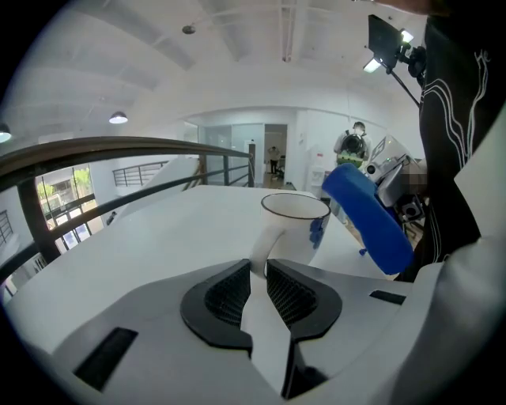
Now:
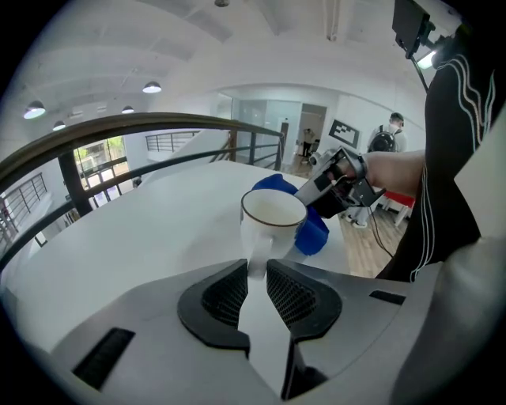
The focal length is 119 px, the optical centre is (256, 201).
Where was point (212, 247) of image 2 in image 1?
hidden
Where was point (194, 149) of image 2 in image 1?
[165, 179]
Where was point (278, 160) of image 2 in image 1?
[251, 180]
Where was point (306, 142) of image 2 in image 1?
[272, 160]
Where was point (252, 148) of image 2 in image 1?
[226, 171]
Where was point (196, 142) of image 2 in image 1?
[167, 171]
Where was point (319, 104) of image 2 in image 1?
[280, 122]
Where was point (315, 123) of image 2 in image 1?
[278, 141]
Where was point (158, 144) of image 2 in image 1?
[126, 178]
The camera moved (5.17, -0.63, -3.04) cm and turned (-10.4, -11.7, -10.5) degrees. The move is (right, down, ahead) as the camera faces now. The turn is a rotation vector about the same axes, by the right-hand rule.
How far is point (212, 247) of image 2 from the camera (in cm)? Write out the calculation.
Same point in image 1: hidden, so can't triangulate
Depth by eye ≈ 20.0 cm
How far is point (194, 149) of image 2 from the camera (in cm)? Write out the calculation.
Same point in image 1: (165, 179)
Lens distortion: too large to triangulate
Depth by eye ≈ 219.7 cm
